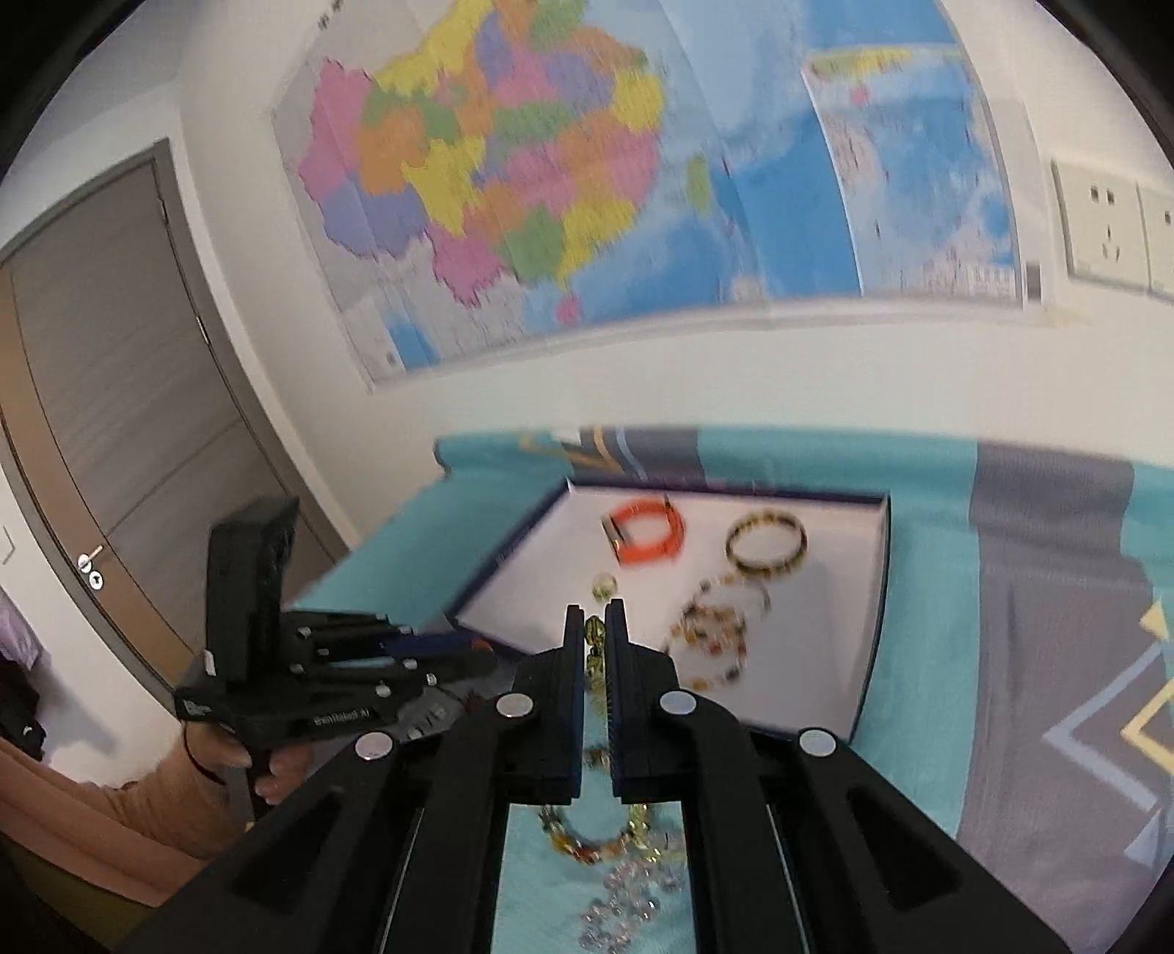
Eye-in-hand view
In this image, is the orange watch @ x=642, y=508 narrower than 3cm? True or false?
False
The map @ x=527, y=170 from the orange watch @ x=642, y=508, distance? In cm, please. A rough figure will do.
Estimated: 34cm.
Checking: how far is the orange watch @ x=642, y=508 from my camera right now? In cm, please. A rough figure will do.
It's 39cm away.
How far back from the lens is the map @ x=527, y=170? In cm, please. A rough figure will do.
33cm.
